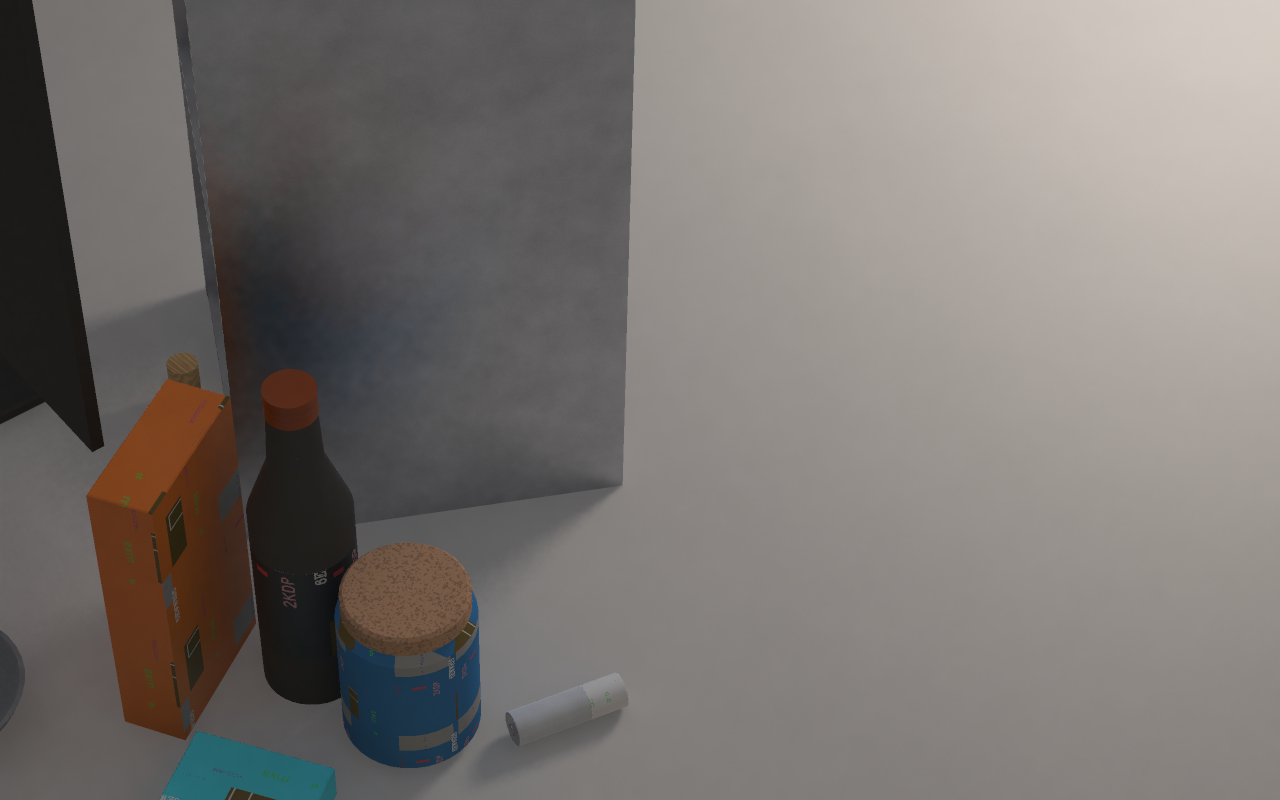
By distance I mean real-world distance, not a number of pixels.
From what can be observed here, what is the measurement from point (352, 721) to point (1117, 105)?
79.4 centimetres

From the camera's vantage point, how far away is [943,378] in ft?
6.04

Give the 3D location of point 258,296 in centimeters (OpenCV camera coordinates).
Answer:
(-21.7, -5.9, 158.8)

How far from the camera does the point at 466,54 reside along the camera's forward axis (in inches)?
59.01

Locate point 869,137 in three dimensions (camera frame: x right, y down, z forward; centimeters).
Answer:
(16.5, -18.9, 201.5)

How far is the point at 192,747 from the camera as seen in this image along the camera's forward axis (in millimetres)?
1581

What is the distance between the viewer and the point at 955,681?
1660 mm

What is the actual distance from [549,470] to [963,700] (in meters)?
0.30

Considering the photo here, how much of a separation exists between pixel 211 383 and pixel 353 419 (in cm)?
18.5

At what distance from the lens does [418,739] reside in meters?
1.58

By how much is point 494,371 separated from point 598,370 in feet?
0.21

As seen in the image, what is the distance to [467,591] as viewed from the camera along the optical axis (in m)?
1.55

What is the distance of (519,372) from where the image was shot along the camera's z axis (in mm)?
1676

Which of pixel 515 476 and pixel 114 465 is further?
pixel 515 476

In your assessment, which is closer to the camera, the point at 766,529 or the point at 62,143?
the point at 766,529

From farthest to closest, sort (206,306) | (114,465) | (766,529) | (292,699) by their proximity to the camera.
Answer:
(206,306), (766,529), (292,699), (114,465)

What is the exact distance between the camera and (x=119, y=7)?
6.900 ft

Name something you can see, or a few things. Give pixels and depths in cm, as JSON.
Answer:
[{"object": "bottle", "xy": [298, 543], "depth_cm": 153.8}, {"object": "jar", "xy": [408, 655], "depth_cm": 153.2}]
